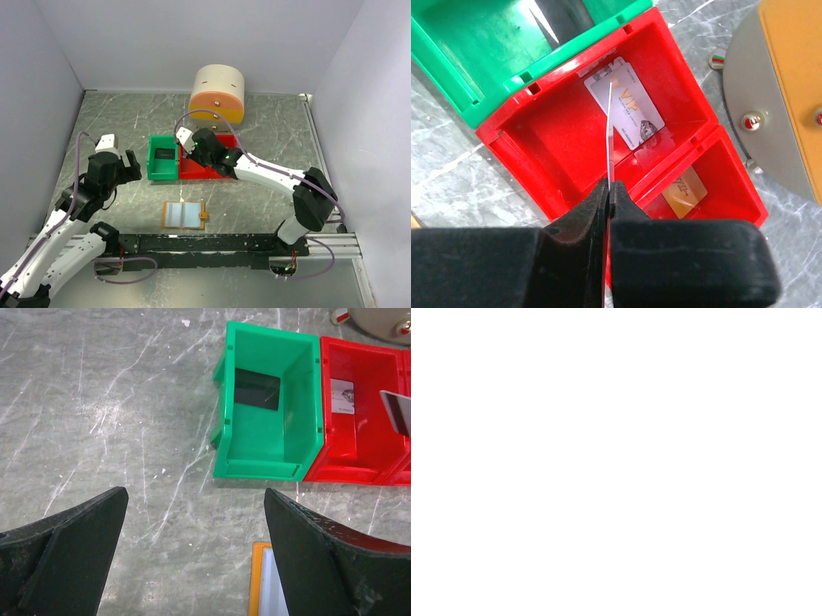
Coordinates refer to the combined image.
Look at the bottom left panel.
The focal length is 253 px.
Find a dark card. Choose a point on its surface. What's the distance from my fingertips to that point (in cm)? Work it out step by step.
Where the fingertips would meet: at (206, 495), depth ~ 14.9 cm
Dark card: at (257, 390), depth ~ 37.0 cm
Forward = object depth - fingertip depth = 37.0 - 14.9 = 22.1 cm
Right of the fingertips ~ 7.6 cm
Down from the fingertips ~ -12.8 cm
Total distance = sqrt(forward**2 + right**2 + down**2) = sqrt(22.1**2 + 7.6**2 + (-12.8)**2) = 26.6 cm
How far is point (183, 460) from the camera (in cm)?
33.9
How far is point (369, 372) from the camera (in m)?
0.363
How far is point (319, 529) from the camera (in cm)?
8.6
